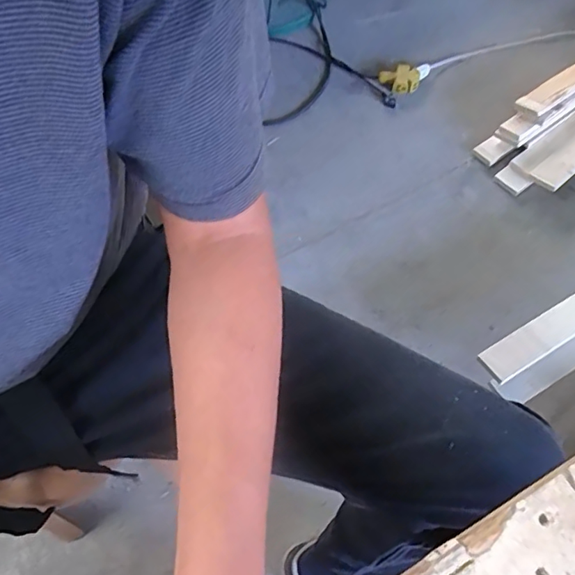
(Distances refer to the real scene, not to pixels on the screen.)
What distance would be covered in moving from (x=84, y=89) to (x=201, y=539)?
0.776ft

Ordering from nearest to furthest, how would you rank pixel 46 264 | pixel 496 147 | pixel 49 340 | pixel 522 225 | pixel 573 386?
1. pixel 46 264
2. pixel 49 340
3. pixel 573 386
4. pixel 522 225
5. pixel 496 147

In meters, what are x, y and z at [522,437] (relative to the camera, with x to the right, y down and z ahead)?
(0.194, 0.124, 0.423)

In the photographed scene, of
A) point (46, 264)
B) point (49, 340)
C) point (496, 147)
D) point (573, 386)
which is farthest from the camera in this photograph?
point (496, 147)

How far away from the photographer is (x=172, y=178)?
0.317m

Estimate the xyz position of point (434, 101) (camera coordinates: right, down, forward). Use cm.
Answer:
(41.9, -53.0, 146.8)

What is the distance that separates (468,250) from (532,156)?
0.386m

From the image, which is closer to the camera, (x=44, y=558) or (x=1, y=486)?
(x=1, y=486)

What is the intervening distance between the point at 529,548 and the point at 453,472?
9.4 centimetres

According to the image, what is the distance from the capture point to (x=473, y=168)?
4.439ft

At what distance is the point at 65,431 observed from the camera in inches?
16.65

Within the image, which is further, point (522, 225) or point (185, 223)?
point (522, 225)

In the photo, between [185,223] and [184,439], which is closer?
[184,439]

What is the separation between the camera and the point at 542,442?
0.430 meters

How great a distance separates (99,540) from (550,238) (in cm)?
113.9

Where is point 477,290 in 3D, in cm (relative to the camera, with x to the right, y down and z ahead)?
(42.7, 0.7, 115.3)

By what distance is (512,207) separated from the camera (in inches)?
49.28

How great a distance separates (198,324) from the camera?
0.348m

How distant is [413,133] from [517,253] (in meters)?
0.466

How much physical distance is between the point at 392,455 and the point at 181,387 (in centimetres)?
19.3

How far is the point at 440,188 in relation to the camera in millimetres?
1361

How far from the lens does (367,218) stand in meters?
1.364

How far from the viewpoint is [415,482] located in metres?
0.426
